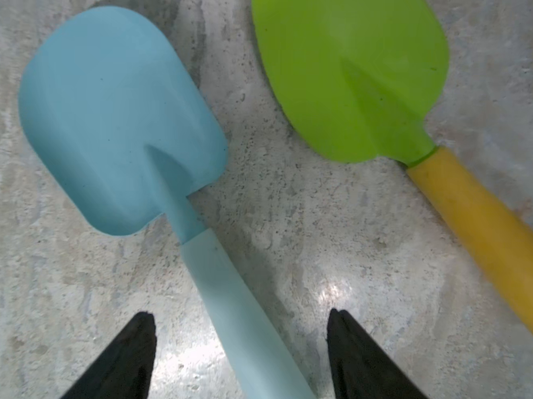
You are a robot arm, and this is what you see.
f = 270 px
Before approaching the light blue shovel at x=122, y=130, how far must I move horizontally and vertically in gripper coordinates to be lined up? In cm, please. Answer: 5.0 centimetres left, 5.0 centimetres up
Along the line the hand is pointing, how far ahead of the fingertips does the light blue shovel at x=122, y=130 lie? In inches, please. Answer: around 2.1 inches
